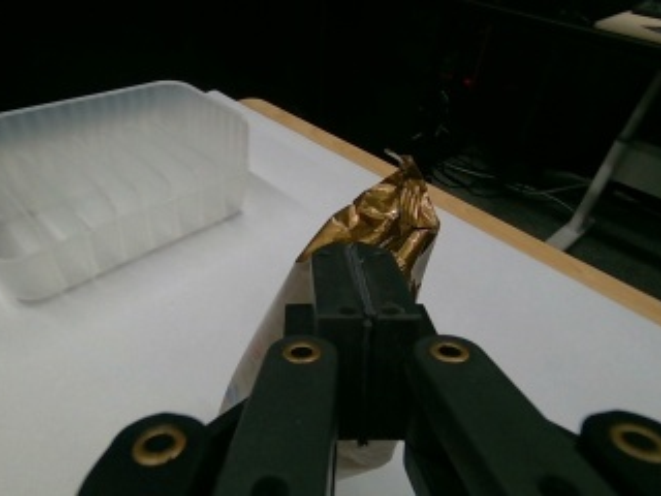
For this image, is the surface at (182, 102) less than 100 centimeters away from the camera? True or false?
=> true
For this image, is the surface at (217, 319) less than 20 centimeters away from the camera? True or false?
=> false
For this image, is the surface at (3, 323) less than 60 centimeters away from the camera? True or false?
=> true
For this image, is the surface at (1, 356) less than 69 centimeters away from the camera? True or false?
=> true
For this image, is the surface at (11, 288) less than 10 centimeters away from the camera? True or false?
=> false
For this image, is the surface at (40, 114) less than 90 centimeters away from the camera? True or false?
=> true
